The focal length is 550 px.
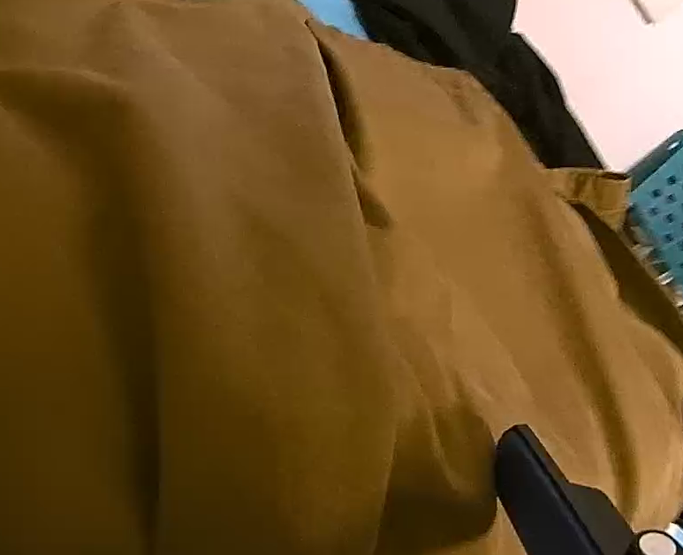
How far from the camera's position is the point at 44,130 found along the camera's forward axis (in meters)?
0.083

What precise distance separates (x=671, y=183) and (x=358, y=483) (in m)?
0.938

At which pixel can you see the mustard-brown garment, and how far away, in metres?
(160, 255), 0.081 metres

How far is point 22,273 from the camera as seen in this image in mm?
70

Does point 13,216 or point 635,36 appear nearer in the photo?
point 13,216

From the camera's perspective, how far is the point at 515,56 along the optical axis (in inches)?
15.61

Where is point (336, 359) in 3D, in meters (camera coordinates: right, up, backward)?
(-0.001, -0.014, -0.090)

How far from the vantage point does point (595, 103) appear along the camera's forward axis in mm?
662

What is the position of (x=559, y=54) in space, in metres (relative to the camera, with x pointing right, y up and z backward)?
(0.256, 0.255, -0.557)

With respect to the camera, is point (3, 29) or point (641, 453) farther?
point (641, 453)

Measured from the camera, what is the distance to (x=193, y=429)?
0.075 m

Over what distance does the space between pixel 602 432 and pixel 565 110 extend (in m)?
0.341

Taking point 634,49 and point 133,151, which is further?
point 634,49

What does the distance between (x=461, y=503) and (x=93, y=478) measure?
7.0 cm

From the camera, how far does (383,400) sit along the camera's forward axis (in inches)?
3.60

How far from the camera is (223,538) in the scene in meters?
0.072

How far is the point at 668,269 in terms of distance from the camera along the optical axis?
2.674 ft
